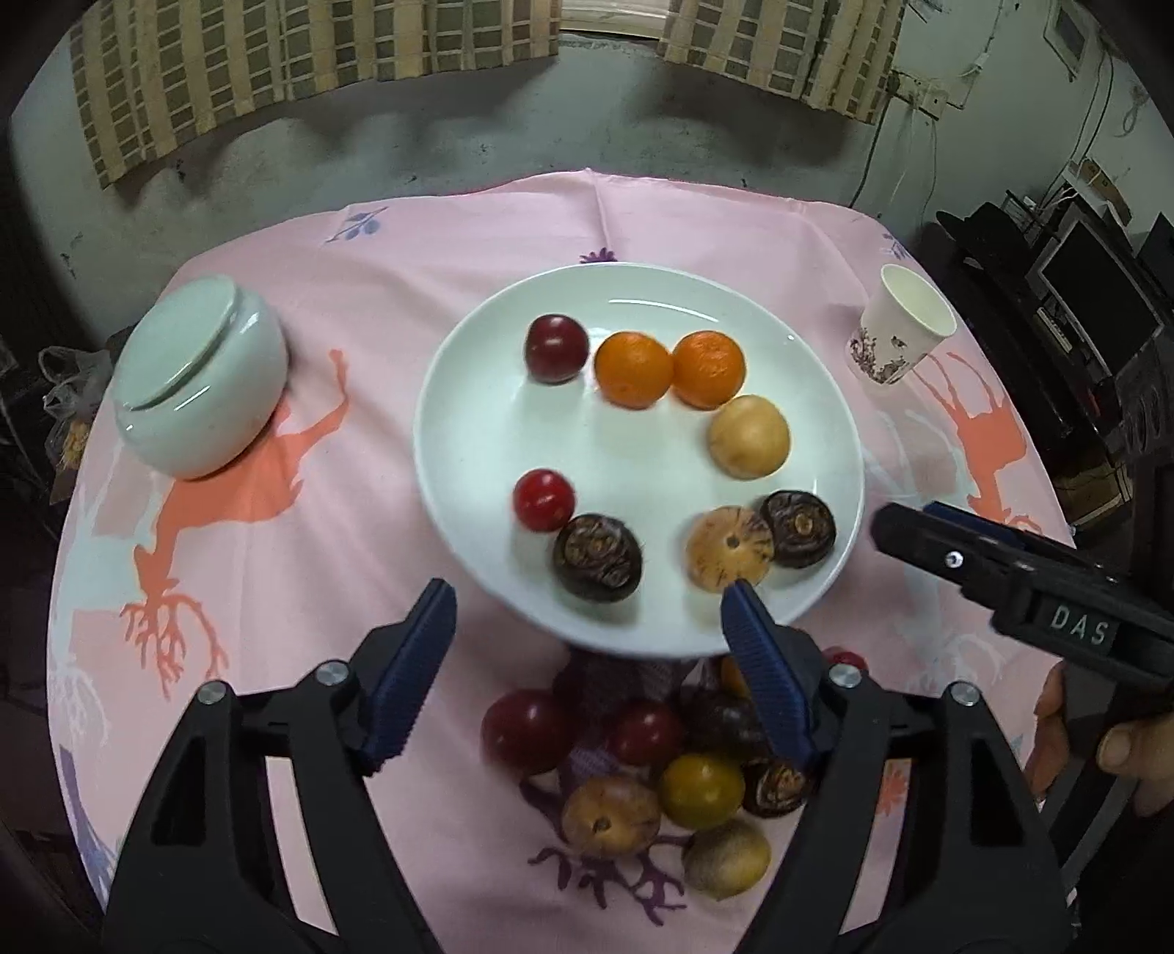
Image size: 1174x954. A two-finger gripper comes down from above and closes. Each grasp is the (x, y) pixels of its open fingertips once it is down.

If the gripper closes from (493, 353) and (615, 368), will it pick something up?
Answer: No

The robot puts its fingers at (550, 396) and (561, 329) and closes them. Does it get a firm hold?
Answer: Yes

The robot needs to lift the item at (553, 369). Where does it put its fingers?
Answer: [[512, 398], [590, 327]]

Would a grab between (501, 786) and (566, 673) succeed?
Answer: Yes

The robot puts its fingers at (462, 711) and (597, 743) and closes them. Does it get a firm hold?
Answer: Yes

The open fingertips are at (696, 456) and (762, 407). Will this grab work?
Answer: Yes

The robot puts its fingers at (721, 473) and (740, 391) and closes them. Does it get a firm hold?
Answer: No

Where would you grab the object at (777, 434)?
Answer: [[673, 426], [804, 440]]

